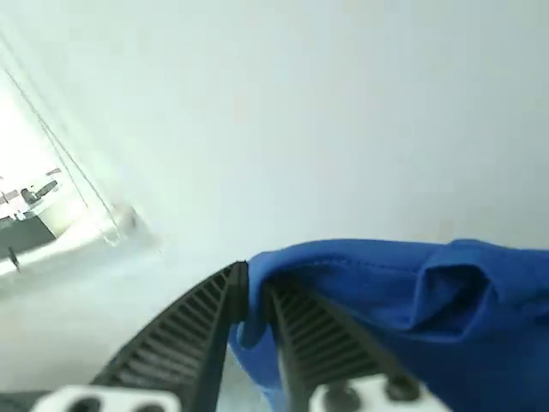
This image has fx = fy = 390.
In this photo, of the point at (309,77) and the point at (364,227), the one closer to the camera is the point at (309,77).
Seen from the camera, the point at (134,194) lies at a depth of 19.5 inches.
From where the picture was taken, the point at (355,61) is about 15.2 inches away.
distance from the point at (534,111) to the point at (364,227) is roughly 8.6 inches
Along the optical axis, the point at (101,225) is offset behind the point at (534,111) by 5.4 inches.
